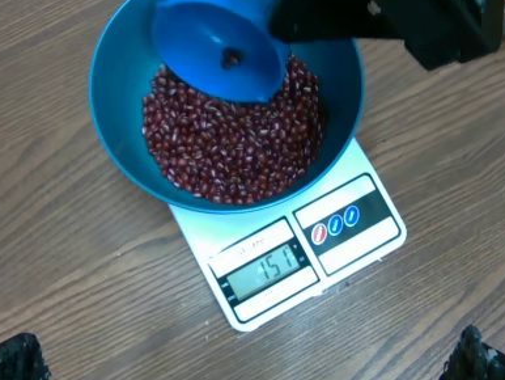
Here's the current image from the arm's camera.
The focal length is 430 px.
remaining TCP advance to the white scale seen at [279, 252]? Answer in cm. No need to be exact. 20 cm
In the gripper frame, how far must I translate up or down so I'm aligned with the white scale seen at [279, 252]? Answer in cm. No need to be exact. down: 10 cm
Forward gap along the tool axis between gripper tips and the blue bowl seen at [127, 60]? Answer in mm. 233 mm
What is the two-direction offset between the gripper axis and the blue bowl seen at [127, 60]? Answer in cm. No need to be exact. left: 9 cm, then up: 4 cm
